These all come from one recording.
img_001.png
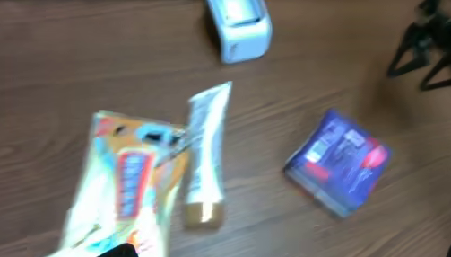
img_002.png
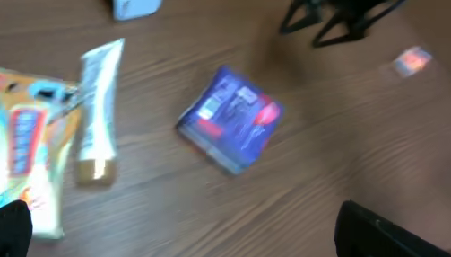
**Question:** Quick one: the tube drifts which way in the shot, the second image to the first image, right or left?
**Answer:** Right

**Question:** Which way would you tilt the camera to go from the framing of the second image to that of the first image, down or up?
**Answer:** Up

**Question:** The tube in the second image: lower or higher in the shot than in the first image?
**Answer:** Higher

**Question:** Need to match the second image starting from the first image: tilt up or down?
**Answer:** Down

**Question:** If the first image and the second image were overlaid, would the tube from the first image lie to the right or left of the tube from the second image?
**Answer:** Right

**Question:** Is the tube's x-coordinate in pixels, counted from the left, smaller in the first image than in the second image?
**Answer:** No

